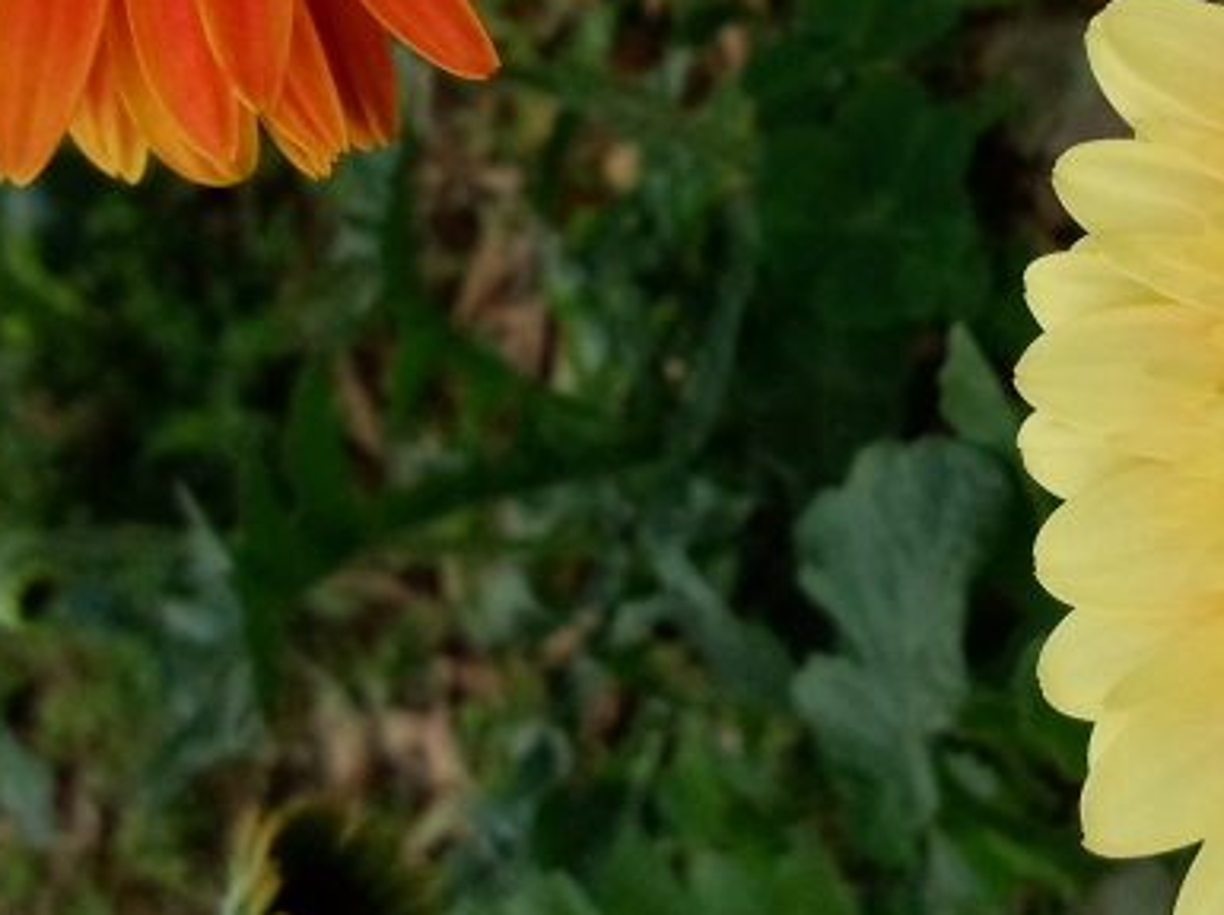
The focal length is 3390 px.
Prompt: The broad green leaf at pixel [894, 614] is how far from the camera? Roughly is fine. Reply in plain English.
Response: The image puts the broad green leaf at pixel [894, 614] at a depth of 0.30 m.

